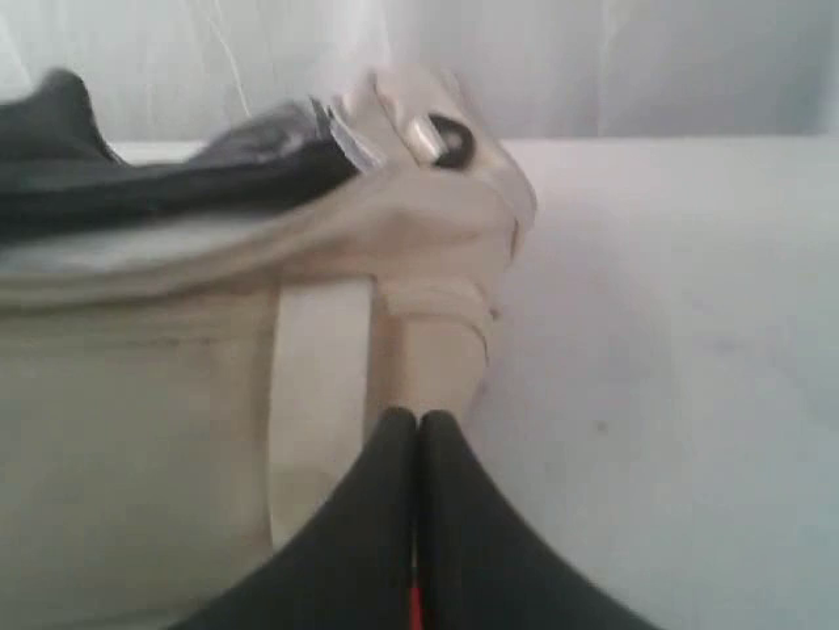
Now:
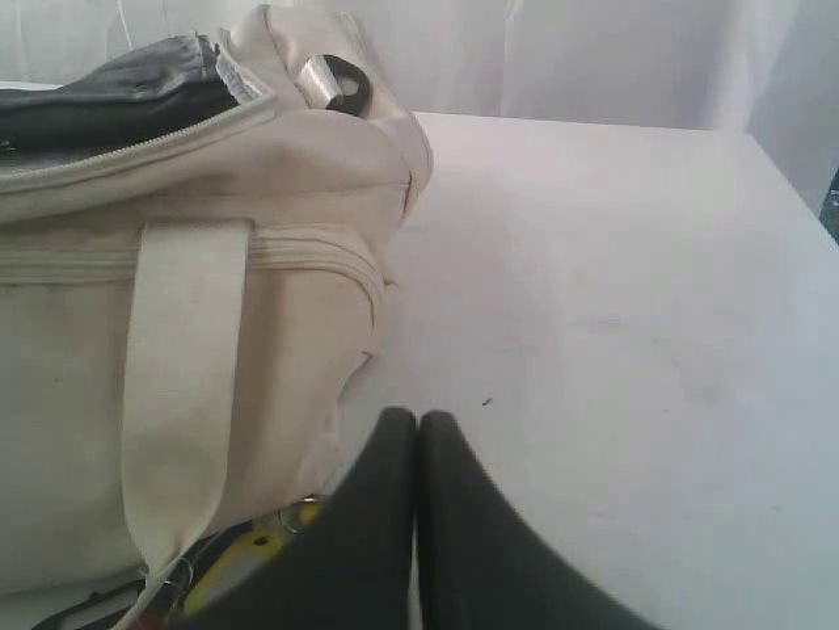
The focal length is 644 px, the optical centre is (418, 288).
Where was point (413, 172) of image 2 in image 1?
[518, 219]
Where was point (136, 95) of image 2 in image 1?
[261, 158]
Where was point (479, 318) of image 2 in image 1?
[587, 349]
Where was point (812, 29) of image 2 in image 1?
out of view
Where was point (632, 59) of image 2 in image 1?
[736, 72]
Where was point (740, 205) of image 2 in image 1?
out of view
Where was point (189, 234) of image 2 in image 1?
[319, 291]
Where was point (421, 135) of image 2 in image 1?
[523, 180]
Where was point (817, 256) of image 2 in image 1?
out of view
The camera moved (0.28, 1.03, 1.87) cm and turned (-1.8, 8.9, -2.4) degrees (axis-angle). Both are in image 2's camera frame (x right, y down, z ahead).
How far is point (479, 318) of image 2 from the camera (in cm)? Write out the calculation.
In image 1: (587, 349)
Lens distortion: small
With the camera's turn undone = (587, 349) rotated by (1.8, -8.9, 2.4) degrees = (481, 332)
Disparity in y = 332 - 318 = 14 px
Pixels from centre = 332 - 288 = 44 px
Depth = (focal length * move down - pixels from centre * move ahead) / disparity = (644 * 1.03 - 44 * 1.87) / 14 = (663.32 - 82.28) / 14 = 581.04 / 14 = 41.5 cm
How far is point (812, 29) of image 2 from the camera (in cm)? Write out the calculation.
In image 1: out of view, so can't triangulate
Estimated depth: about 68.7 cm
